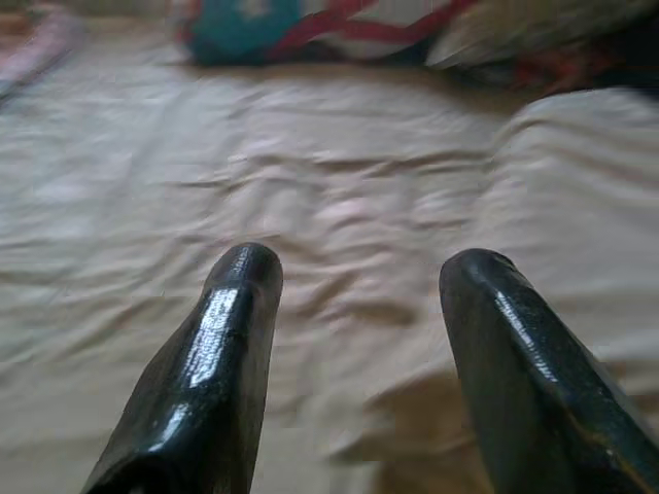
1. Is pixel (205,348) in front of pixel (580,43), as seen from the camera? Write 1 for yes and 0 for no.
1
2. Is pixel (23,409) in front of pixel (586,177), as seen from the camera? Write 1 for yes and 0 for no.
1
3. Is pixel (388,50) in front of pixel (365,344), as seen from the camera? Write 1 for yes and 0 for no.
0
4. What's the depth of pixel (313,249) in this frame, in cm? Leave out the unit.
51.0
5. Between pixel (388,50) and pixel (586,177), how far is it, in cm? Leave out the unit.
63.0
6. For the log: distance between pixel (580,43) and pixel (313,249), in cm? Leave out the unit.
74.8
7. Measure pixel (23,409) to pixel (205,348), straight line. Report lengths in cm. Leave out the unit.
39.1
